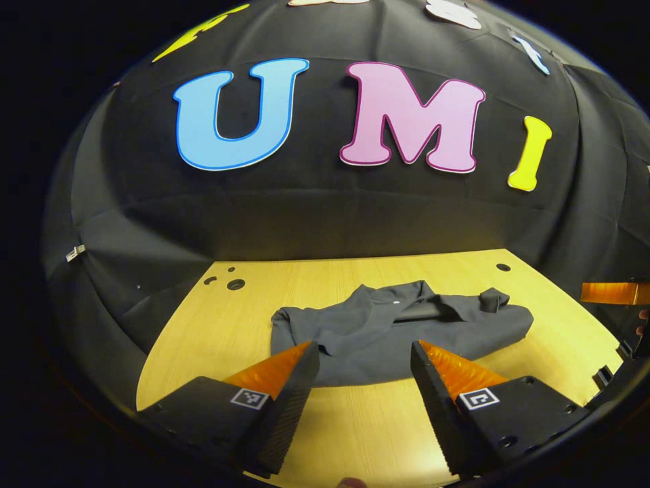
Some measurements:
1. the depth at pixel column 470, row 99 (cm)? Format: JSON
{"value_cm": 32.2}
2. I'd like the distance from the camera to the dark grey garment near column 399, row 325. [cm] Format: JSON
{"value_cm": 37.1}
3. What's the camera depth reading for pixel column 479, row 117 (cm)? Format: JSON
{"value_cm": 34.6}
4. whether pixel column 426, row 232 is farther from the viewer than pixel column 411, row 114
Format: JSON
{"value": true}
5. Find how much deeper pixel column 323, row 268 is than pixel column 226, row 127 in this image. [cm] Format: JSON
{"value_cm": 22.9}
